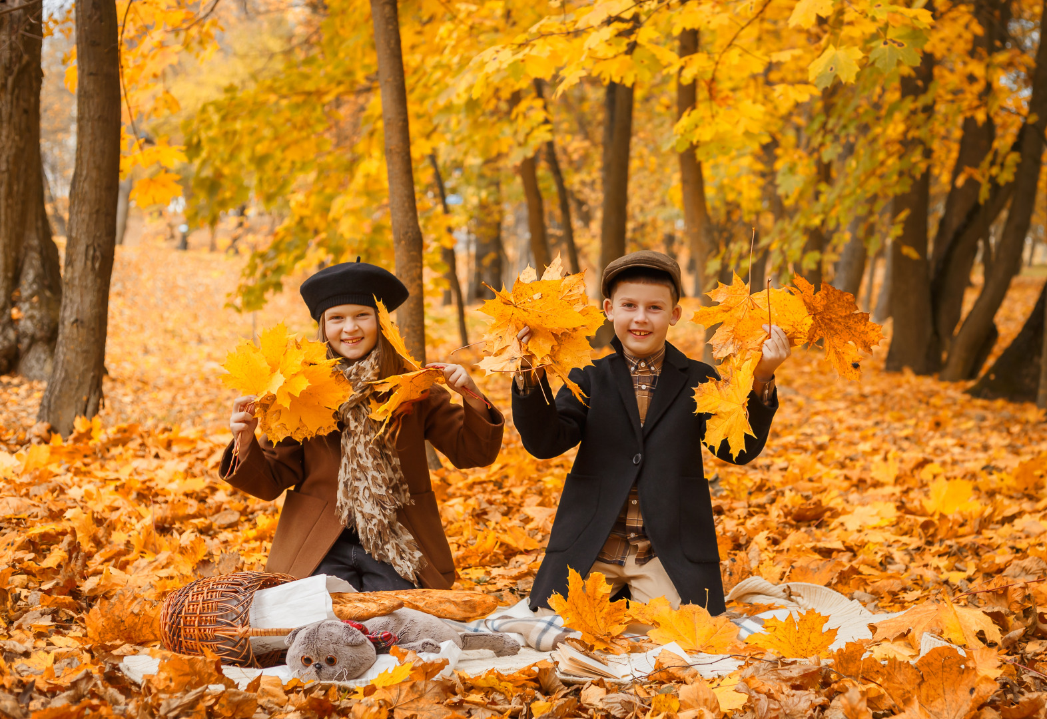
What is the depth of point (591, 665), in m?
2.15
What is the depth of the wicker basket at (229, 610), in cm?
219.9
